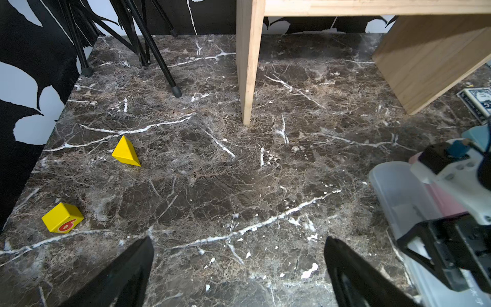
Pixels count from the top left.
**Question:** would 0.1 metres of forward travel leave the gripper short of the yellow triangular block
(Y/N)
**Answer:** Y

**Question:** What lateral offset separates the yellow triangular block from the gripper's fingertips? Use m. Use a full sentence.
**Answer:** The lateral shift required before the jaws line up with the yellow triangular block is 0.20 metres to the left.

